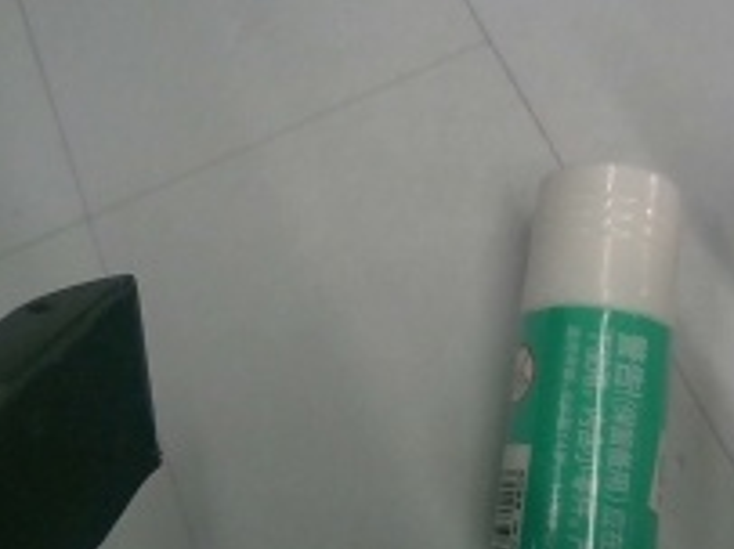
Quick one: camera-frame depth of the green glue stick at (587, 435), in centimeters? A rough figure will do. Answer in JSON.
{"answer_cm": 11}

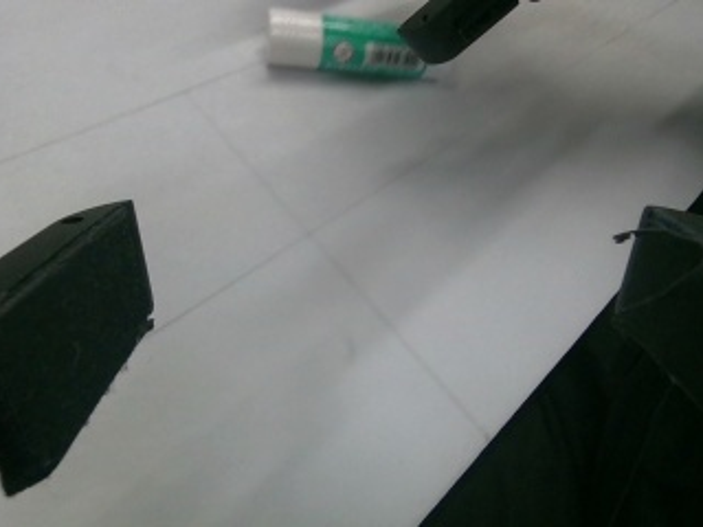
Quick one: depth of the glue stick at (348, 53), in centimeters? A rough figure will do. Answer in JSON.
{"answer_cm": 23}

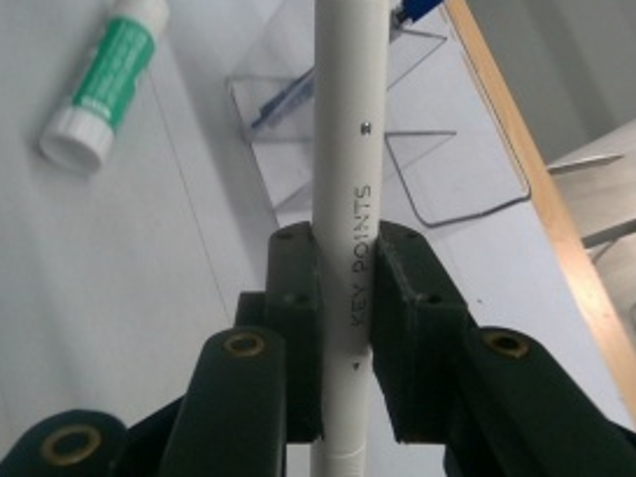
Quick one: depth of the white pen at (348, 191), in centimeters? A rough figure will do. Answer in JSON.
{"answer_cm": 9}

